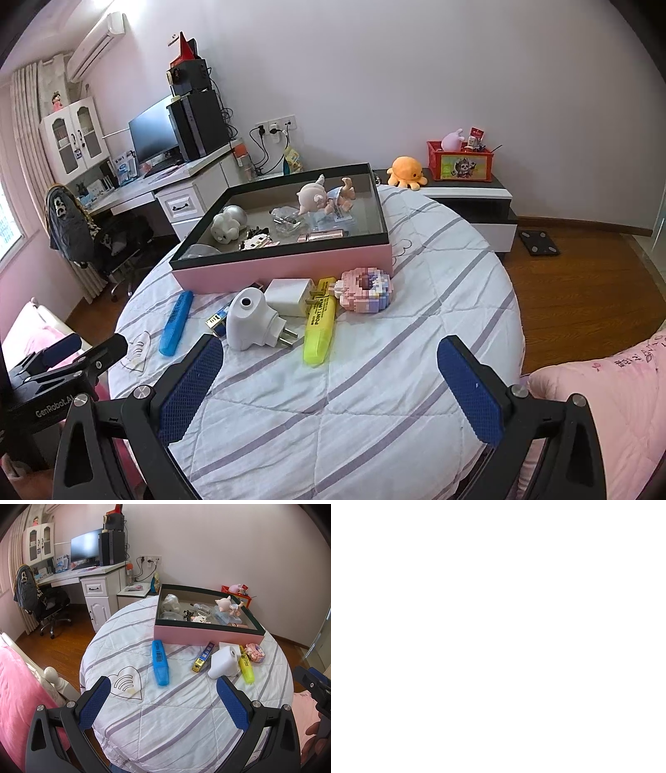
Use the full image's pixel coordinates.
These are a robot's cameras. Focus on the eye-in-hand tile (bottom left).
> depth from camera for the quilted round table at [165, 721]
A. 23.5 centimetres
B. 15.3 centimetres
B
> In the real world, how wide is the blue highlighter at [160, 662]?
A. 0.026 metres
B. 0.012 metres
A
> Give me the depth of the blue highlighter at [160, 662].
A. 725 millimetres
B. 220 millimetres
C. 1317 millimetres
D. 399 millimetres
B
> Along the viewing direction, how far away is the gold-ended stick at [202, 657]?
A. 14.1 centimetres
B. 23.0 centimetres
B
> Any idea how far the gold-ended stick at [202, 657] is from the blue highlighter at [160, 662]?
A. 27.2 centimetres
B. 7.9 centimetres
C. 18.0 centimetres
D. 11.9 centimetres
B
